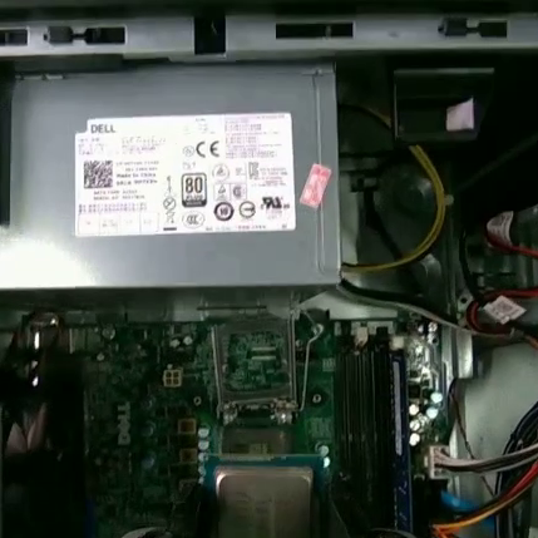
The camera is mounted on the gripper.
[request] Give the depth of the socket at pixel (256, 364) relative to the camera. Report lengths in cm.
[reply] 31.3 cm
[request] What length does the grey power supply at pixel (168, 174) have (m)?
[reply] 0.115 m
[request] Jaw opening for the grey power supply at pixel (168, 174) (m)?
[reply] 0.079 m
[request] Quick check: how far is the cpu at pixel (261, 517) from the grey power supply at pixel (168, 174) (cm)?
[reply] 11.8 cm
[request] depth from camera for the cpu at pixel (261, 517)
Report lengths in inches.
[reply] 5.9 in
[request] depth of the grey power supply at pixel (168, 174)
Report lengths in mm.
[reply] 176 mm
